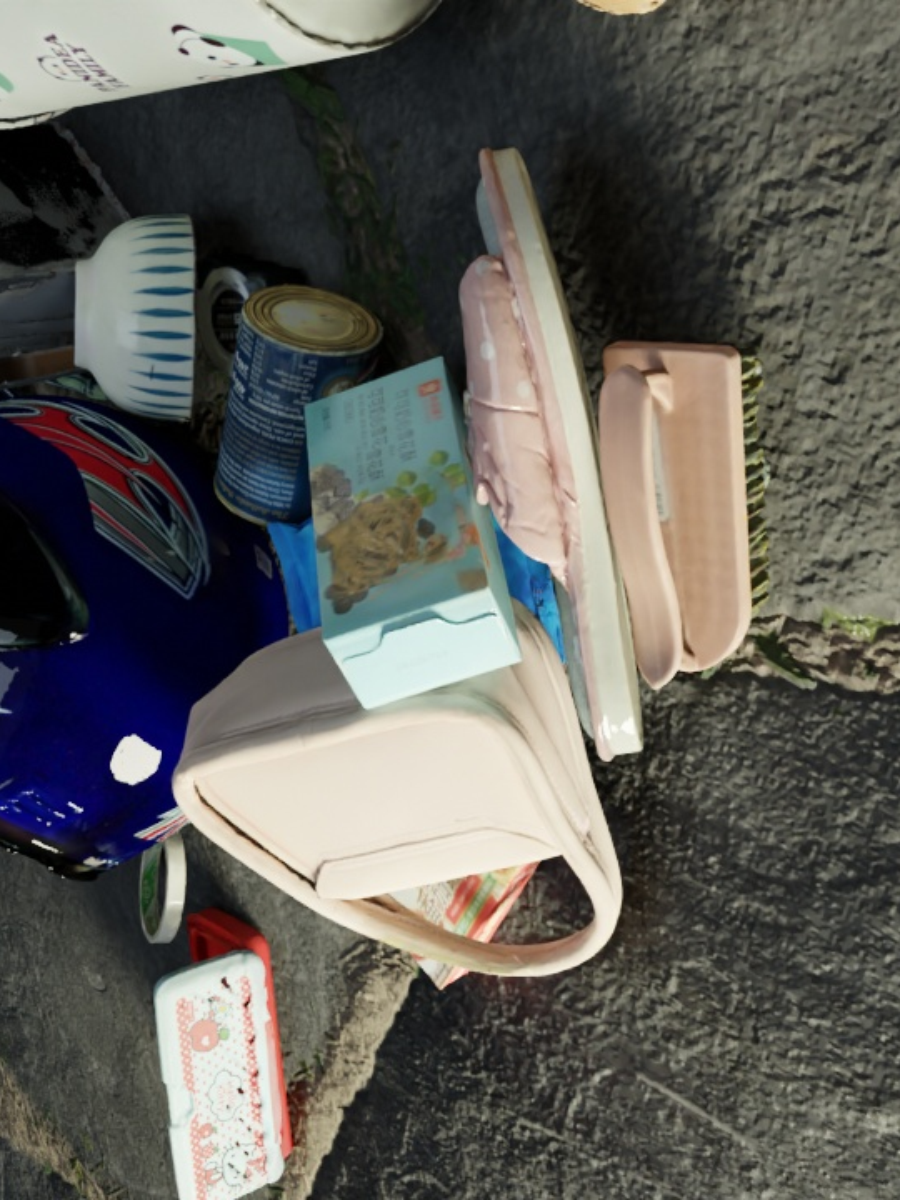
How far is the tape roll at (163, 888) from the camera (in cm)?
111.5
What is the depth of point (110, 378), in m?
1.015
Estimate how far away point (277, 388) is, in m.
0.778
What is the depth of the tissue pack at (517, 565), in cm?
78.1
